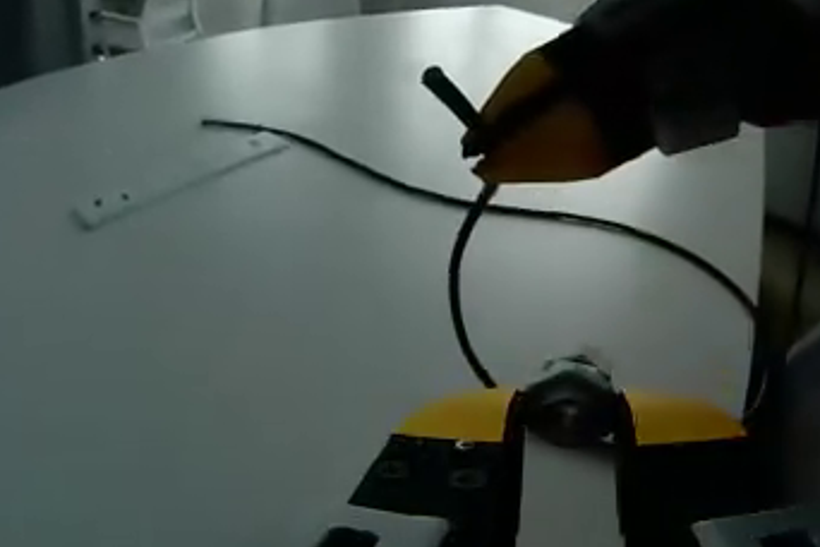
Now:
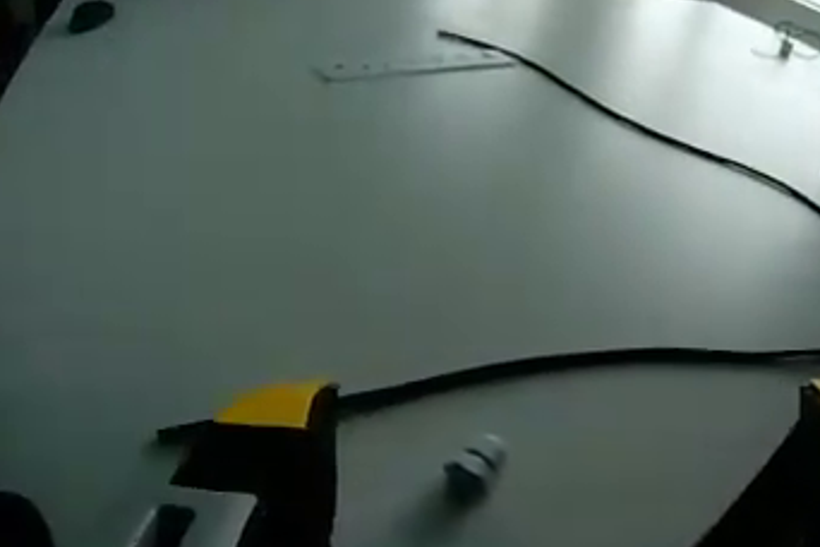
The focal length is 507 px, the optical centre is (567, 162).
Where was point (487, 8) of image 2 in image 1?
[260, 74]
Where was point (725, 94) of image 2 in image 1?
hidden
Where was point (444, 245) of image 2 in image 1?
[257, 448]
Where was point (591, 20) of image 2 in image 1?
[371, 62]
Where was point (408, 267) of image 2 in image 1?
[229, 492]
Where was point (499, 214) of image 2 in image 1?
[306, 382]
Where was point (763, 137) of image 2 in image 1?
hidden
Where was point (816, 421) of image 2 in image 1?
on the gripper
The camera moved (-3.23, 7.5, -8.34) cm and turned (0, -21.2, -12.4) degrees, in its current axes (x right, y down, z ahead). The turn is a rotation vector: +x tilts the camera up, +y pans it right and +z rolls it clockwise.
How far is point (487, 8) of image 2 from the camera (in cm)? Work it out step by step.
In image 1: (260, 74)
Lens distortion: too large to triangulate
Depth by eye ≈ 102.2 cm
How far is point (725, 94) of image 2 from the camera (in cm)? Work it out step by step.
In image 1: hidden, so can't triangulate
Depth by eye ≈ 89.9 cm
